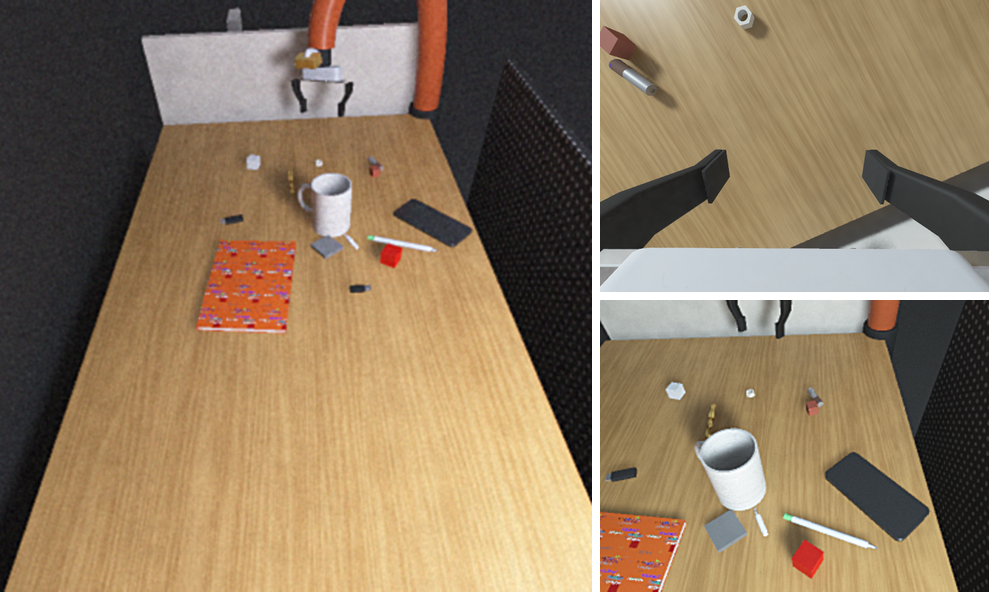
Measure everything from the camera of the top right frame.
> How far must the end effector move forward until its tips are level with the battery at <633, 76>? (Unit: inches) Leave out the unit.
3.3
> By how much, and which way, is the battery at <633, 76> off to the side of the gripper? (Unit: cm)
17.5 left
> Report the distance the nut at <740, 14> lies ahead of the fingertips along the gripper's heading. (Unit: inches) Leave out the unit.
3.5
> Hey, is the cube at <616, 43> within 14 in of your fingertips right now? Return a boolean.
True
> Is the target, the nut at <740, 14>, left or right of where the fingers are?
left
